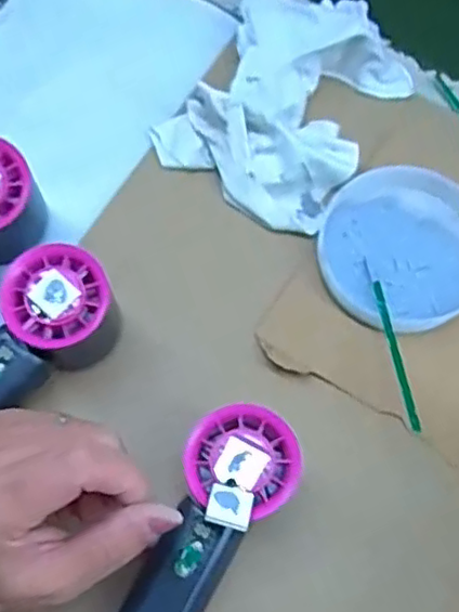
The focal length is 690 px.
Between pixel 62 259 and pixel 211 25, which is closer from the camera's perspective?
pixel 62 259

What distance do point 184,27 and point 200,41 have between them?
15 mm

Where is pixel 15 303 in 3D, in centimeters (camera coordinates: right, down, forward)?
(-11.3, 0.0, 36.5)

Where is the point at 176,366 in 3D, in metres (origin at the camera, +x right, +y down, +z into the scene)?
(-0.040, 0.047, 0.519)

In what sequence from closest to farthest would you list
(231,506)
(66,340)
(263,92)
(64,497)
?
1. (64,497)
2. (231,506)
3. (66,340)
4. (263,92)

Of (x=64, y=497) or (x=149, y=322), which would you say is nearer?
(x=64, y=497)

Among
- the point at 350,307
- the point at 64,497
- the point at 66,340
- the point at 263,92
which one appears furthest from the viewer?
the point at 263,92

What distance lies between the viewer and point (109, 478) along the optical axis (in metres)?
0.269

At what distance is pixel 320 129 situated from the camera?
18.12 inches

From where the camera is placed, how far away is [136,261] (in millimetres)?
481

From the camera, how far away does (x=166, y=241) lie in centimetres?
48.3

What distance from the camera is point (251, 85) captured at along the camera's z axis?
0.464 metres

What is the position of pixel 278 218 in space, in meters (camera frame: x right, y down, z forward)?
(0.030, -0.051, 0.442)

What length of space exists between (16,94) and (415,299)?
0.956 feet

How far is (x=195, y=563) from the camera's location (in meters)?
0.327

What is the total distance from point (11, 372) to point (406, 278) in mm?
237

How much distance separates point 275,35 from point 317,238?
13.5 cm

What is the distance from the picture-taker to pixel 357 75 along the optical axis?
48.4cm

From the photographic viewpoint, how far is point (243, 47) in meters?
0.474

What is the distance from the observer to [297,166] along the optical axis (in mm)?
437

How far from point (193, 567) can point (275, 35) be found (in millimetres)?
332

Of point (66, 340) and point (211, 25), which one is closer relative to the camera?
point (66, 340)

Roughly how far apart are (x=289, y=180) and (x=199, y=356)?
15.0 cm
